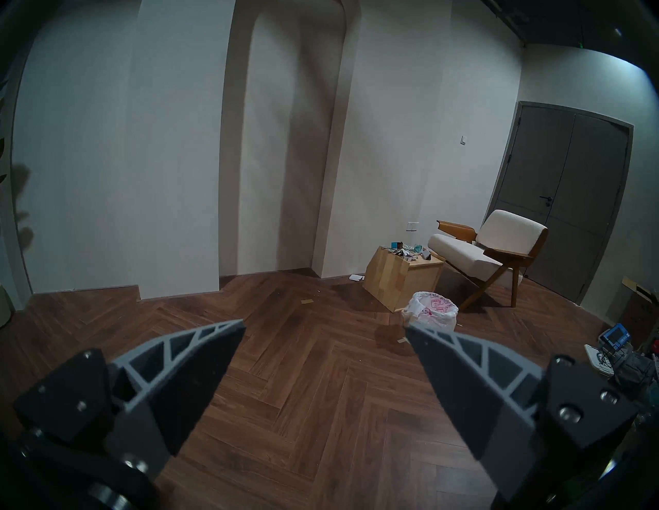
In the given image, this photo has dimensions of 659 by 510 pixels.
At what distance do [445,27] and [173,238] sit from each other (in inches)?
102.31

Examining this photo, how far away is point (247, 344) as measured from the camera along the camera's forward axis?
4.141 ft

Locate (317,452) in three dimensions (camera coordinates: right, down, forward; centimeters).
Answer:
(-3.2, 70.8, 82.4)

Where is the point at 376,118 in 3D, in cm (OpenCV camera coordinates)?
(36.7, -99.0, 173.8)

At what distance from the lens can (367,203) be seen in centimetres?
200.7

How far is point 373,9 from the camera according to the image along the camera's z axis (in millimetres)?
1383

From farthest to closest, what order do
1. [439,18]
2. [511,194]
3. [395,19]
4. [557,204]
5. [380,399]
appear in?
[511,194] > [557,204] > [439,18] > [395,19] > [380,399]

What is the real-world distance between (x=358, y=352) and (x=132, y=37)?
213.2 centimetres

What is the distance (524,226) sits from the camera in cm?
192.4

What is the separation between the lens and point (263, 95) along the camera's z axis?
4.926ft

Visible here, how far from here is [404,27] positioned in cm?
153.4

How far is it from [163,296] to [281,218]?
0.96 m

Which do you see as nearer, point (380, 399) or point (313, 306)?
point (380, 399)

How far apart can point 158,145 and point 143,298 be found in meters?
0.91

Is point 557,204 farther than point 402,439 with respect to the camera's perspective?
Yes

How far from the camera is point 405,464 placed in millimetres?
806

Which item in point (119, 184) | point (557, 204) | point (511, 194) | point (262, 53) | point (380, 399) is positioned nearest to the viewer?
point (380, 399)

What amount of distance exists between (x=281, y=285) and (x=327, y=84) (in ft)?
4.86

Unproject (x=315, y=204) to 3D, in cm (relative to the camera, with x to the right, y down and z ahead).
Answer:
(-7.9, -40.7, 199.0)

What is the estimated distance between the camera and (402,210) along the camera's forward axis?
7.364 ft

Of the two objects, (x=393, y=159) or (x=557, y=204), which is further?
(x=557, y=204)

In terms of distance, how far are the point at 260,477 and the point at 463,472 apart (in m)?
0.74

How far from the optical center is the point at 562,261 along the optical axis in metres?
2.52
